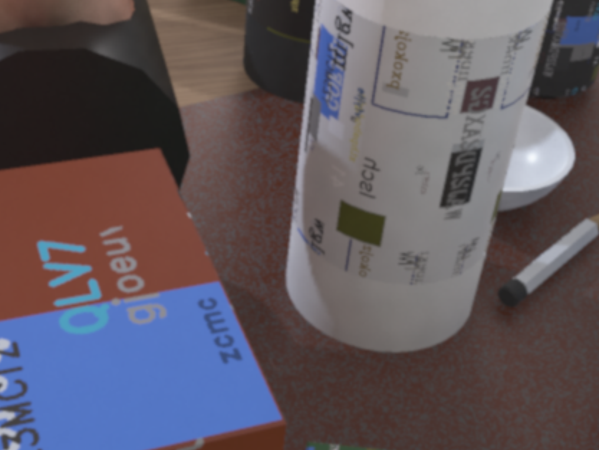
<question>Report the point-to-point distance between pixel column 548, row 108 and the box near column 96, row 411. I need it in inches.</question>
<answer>18.9</answer>
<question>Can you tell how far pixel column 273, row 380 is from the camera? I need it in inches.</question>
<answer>17.6</answer>
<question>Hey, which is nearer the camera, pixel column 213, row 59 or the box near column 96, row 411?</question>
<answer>box near column 96, row 411</answer>
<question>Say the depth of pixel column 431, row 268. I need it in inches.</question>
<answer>17.2</answer>
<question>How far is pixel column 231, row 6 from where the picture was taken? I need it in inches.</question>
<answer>27.7</answer>
